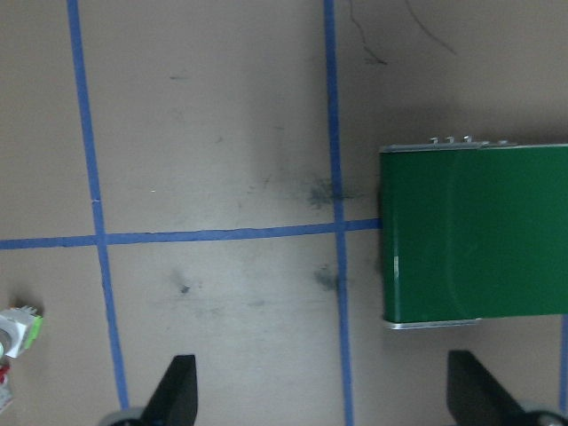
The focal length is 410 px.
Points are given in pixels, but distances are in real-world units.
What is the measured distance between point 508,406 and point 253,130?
0.32 metres

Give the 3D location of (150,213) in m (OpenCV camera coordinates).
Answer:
(-0.133, 0.003, 0.394)

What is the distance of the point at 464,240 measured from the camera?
1.129 ft

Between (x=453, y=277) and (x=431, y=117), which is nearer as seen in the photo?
(x=453, y=277)

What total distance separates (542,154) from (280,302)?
26.8 cm

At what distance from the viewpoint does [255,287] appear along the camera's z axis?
408 millimetres

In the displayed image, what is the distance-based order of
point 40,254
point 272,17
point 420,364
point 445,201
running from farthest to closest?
point 420,364 → point 40,254 → point 272,17 → point 445,201

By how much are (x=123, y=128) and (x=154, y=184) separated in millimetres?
58

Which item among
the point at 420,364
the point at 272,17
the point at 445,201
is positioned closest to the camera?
the point at 445,201

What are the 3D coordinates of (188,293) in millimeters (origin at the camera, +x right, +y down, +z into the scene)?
(-100, 82, 407)

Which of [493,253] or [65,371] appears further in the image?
[65,371]

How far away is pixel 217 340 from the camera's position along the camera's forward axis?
41.5 centimetres

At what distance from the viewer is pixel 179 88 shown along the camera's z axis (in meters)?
0.38

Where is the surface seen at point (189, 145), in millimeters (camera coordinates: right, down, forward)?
(-94, -61, 385)

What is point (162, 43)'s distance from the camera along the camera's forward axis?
1.219ft

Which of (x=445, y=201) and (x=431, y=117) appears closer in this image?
(x=445, y=201)

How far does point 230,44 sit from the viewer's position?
0.37 meters

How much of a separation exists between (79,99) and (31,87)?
0.04 meters

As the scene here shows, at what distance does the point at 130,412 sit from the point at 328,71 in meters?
0.40

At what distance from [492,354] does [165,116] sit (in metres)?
0.41

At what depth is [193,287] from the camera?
40.6 centimetres

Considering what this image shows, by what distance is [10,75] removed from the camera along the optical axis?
371 mm

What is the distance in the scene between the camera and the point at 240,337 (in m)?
0.41
